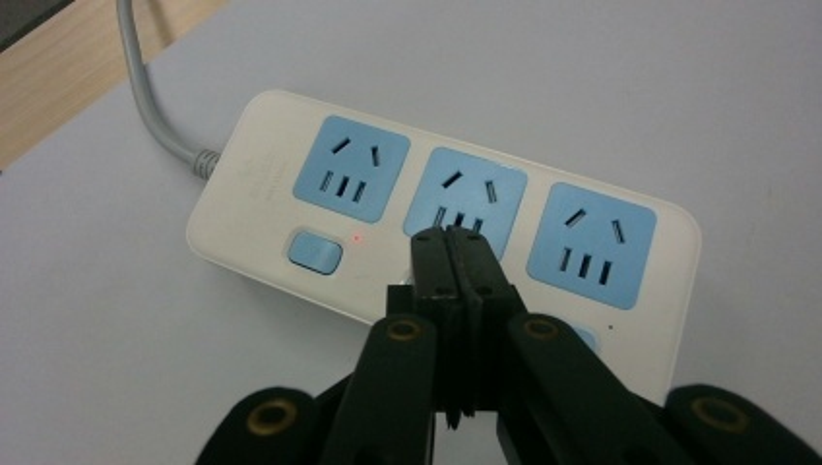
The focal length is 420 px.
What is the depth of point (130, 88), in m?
0.208
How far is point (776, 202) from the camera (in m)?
0.164
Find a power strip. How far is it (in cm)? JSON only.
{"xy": [334, 179], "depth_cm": 14.9}
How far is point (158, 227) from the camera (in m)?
0.185
